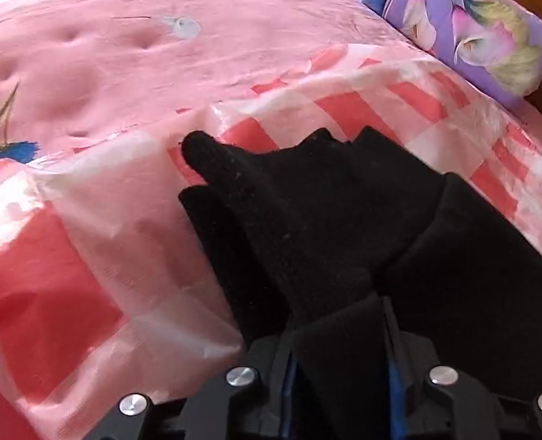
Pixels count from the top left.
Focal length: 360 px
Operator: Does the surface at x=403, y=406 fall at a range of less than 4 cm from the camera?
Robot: no
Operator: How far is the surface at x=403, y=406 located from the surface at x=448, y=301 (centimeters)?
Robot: 8 cm
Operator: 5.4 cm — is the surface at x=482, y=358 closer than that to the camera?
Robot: no
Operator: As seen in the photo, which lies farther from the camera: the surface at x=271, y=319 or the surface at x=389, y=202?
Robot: the surface at x=389, y=202
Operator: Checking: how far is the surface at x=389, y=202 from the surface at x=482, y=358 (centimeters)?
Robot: 8 cm
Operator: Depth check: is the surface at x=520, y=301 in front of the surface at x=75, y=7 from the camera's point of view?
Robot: yes
